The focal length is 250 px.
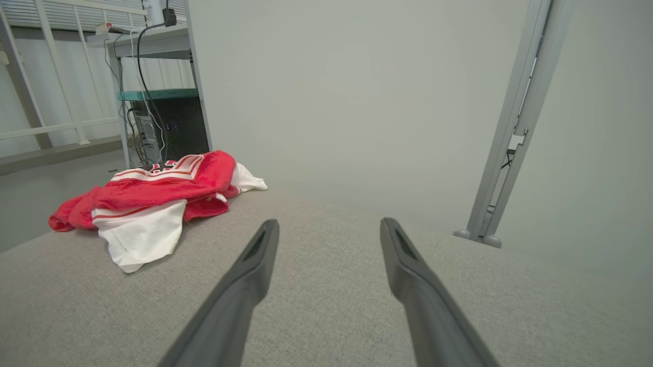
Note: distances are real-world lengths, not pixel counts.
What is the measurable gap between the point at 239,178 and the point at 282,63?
1.429 ft

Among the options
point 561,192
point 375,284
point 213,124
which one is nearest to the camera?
point 375,284

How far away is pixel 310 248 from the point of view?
342mm

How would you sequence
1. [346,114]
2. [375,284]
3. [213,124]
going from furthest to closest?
[213,124]
[346,114]
[375,284]

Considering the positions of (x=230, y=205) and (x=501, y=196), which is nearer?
(x=230, y=205)

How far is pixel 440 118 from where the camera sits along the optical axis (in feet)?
1.956

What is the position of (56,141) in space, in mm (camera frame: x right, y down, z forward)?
(-2181, -502, 1942)

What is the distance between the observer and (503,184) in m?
0.586

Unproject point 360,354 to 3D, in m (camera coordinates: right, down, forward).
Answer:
(0.029, 0.126, 0.208)

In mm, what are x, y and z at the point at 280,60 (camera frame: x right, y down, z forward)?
(-138, -436, 757)

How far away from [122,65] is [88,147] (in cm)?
144.3

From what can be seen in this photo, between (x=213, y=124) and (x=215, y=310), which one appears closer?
(x=215, y=310)

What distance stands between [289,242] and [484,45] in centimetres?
56.3

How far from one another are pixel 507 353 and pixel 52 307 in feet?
1.497

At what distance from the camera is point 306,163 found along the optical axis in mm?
843

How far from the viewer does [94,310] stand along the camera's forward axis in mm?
253

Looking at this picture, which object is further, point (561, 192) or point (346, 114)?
point (346, 114)

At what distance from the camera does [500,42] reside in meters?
0.493

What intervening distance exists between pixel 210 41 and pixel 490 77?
0.885 m

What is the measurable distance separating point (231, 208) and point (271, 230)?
38.8cm

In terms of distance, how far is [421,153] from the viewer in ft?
2.121

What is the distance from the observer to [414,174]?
0.673m

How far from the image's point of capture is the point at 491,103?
0.537m
